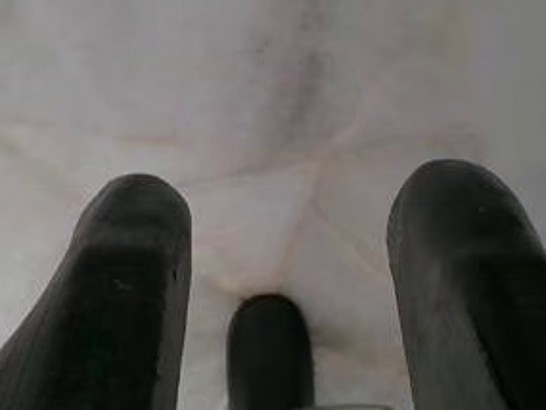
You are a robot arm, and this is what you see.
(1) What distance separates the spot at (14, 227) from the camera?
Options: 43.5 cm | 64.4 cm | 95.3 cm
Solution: 64.4 cm
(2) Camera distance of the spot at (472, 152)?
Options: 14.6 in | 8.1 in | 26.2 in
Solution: 26.2 in
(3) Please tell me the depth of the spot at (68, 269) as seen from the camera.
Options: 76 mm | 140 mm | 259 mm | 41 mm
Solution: 76 mm
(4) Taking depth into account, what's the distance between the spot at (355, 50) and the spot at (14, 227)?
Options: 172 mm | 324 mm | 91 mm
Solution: 324 mm
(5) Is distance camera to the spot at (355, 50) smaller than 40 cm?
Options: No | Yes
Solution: No
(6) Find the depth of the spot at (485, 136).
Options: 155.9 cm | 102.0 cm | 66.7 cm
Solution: 66.7 cm
